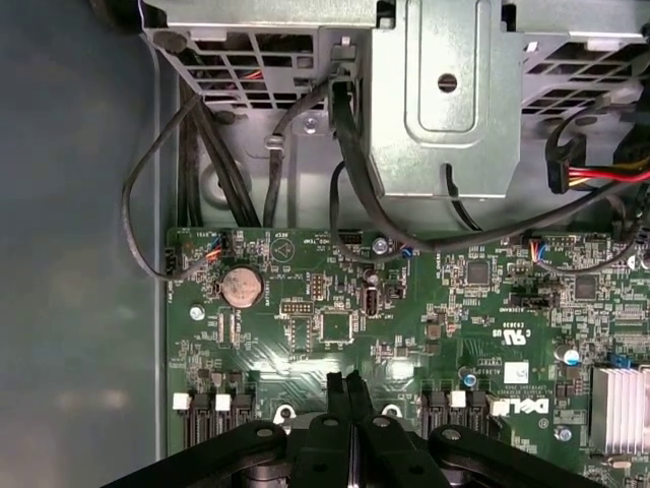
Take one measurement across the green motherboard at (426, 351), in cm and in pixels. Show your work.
True span: about 24.8 cm
Edges: (167, 332), (640, 368)
Span in pixels = sqrt((640 - 167)^2 + (368 - 332)^2) = 474 px
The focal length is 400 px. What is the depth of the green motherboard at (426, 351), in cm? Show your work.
Distance = focal length * true span / span in pixels = 400 * 24.8 / 474 = 20.9 cm
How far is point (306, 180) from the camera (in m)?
0.222
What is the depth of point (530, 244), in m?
0.192
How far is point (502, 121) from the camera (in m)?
0.126
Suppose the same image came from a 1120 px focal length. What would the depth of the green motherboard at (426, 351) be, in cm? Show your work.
Distance = focal length * true span / span in pixels = 1120 * 24.8 / 474 = 58.6 cm
